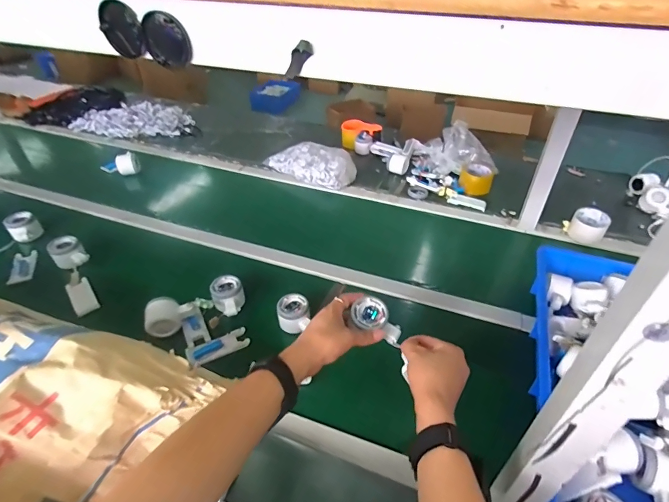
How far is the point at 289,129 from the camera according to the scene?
159.2 cm

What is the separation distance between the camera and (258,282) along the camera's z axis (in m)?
0.853

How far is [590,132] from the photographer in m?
1.202

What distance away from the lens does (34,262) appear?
0.984m

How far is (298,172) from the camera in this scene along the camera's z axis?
1.209 m

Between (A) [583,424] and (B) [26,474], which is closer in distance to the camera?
(A) [583,424]

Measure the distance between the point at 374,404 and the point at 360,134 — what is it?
995mm

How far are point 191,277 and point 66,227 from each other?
443mm

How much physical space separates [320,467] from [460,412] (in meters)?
0.460

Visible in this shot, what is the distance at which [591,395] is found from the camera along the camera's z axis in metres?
0.273

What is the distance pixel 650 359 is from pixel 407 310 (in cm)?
66.3

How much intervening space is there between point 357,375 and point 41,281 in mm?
828

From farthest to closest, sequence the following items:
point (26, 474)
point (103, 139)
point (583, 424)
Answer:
point (103, 139) > point (26, 474) > point (583, 424)

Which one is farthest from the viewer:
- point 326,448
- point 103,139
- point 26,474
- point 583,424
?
point 103,139

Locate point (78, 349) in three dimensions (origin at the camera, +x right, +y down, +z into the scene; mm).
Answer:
(-318, 123, 492)

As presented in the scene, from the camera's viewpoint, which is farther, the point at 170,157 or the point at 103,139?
the point at 103,139

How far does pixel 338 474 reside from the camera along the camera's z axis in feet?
1.635

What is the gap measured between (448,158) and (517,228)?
37.8 centimetres

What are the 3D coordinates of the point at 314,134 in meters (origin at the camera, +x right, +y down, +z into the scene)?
(-0.079, -0.496, 1.630)

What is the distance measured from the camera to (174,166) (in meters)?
1.481

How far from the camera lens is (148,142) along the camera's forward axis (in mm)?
1555

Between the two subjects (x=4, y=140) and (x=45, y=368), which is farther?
(x=4, y=140)

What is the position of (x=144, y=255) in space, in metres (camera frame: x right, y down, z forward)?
(-0.448, 0.013, 0.932)
